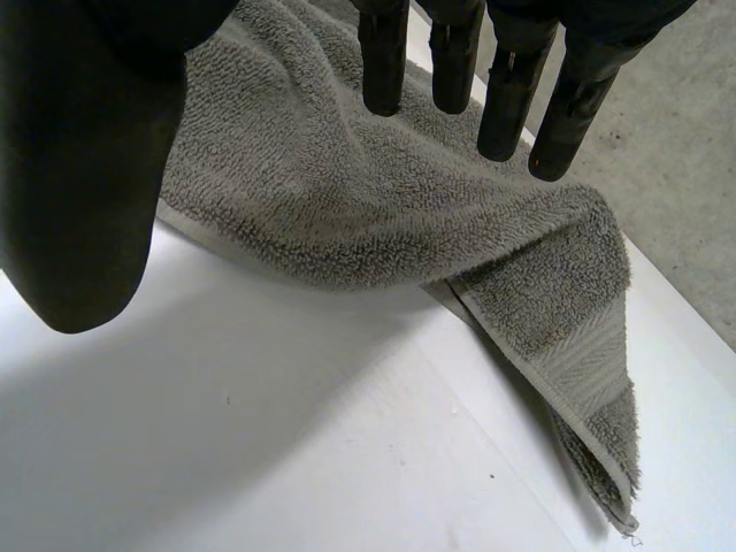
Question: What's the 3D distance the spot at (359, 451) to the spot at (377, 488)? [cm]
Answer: My estimate is 1.4 cm.

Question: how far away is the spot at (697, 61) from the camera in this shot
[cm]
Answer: I'd say 54.7 cm.

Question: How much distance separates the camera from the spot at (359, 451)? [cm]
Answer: 16.9 cm, roughly.

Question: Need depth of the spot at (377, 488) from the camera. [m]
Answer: 0.165 m or so.

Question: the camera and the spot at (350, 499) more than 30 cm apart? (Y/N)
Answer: N

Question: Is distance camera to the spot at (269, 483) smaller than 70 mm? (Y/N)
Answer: N

